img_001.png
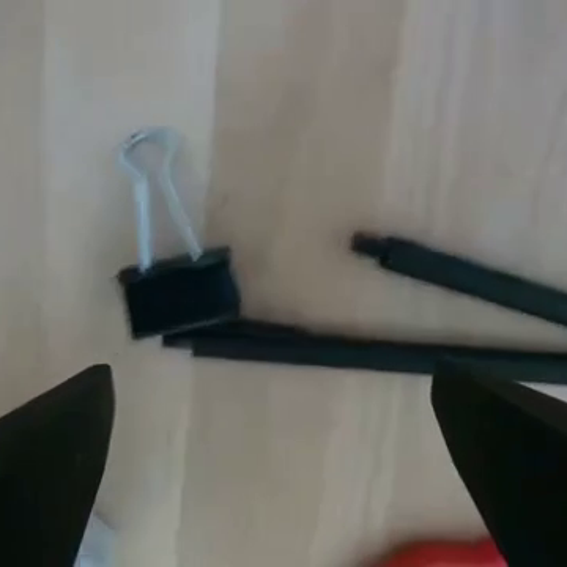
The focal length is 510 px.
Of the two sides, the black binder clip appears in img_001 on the left.
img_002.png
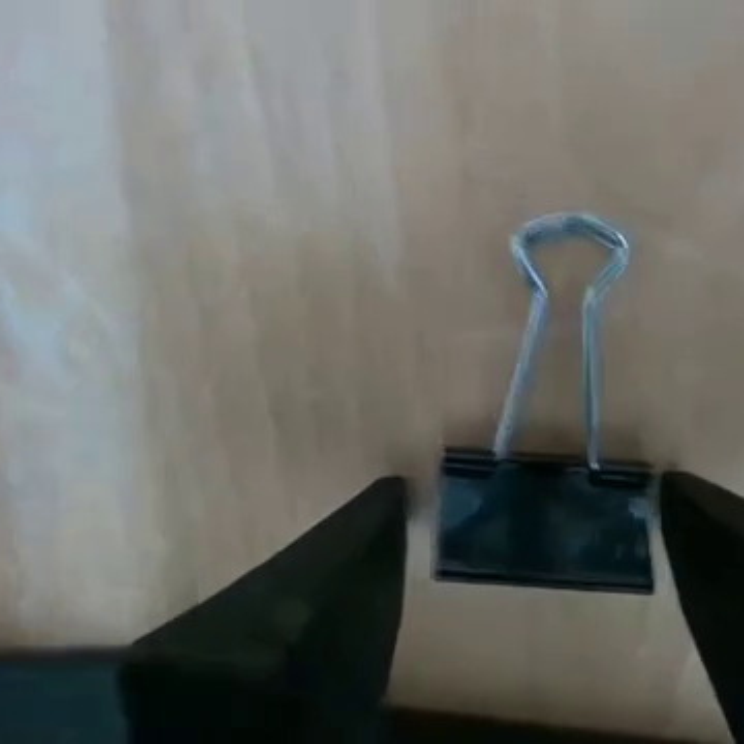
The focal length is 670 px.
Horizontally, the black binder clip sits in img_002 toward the right.
